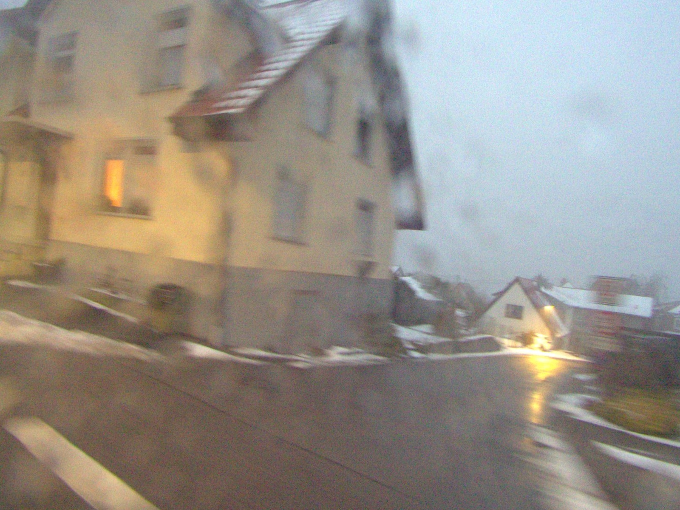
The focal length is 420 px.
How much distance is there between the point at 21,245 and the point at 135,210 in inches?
147

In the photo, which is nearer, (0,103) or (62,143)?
(62,143)

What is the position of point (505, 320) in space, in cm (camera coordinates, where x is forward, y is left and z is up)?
(4071, -1657, -630)

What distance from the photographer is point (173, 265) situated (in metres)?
8.79

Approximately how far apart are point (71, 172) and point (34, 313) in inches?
196

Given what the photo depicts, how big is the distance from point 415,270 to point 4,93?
67.6 feet

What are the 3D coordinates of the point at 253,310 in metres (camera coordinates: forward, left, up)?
(9.41, 1.91, -1.18)

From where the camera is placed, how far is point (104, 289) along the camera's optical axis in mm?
9307

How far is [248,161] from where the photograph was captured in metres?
9.08

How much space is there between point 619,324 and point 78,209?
13.3 meters

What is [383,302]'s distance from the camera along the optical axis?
1509 cm

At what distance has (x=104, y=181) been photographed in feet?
34.6

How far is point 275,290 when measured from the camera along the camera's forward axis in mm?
9995

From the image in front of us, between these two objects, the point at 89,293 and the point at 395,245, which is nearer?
the point at 89,293

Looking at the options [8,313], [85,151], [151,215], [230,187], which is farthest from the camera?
[85,151]

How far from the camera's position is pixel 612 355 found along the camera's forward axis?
31.4 ft

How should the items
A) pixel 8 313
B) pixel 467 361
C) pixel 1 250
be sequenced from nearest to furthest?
pixel 8 313 → pixel 1 250 → pixel 467 361

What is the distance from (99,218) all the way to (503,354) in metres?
21.8

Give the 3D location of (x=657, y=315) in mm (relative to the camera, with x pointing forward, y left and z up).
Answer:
(9128, -7283, -1339)

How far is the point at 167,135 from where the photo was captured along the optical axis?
9.22 metres

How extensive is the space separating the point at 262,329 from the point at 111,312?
301 centimetres

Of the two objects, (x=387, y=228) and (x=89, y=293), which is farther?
(x=387, y=228)

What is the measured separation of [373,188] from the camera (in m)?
14.1
